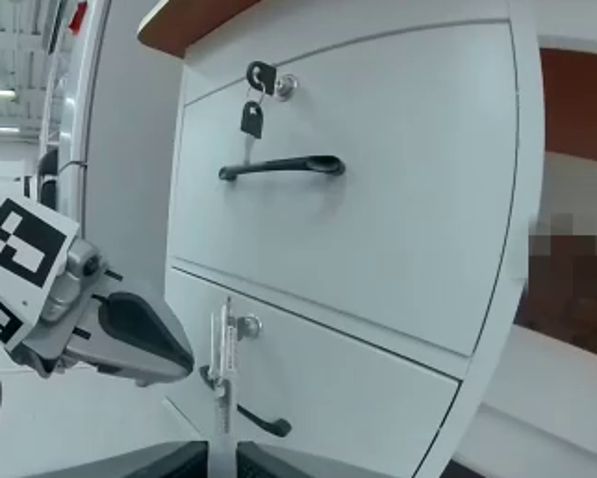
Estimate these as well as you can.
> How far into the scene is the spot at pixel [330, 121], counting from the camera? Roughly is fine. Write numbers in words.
one hundred ninety-five millimetres
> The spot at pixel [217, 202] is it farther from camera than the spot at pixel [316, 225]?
yes
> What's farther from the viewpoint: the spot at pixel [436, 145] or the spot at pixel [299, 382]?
the spot at pixel [299, 382]
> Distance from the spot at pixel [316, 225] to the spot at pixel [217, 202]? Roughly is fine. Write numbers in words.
one hundred twelve millimetres
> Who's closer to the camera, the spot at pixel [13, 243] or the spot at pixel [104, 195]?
the spot at pixel [13, 243]
